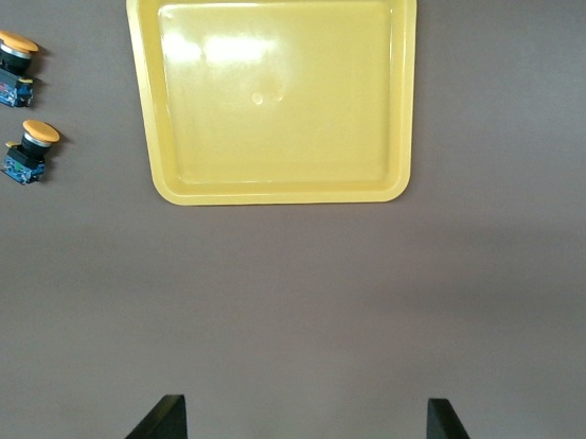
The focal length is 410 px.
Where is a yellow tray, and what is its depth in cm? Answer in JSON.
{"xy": [277, 101], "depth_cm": 52.6}
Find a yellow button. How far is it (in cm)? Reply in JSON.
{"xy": [39, 129], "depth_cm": 51.3}
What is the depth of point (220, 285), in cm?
60.7
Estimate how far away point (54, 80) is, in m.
0.52
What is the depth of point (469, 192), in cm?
56.6
